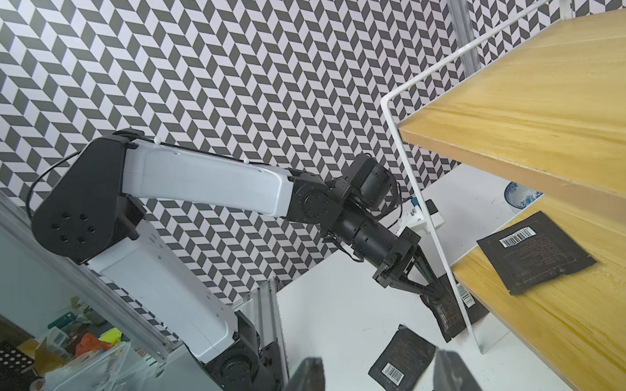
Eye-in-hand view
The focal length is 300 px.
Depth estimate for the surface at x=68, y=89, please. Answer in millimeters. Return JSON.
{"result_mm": 592}
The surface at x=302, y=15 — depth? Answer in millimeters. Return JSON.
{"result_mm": 622}
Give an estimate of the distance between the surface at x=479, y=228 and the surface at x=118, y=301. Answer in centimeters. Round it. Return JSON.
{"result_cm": 77}
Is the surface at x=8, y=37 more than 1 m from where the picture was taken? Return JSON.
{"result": false}
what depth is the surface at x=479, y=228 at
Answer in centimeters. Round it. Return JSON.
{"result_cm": 55}
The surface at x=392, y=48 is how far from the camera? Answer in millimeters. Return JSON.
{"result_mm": 681}
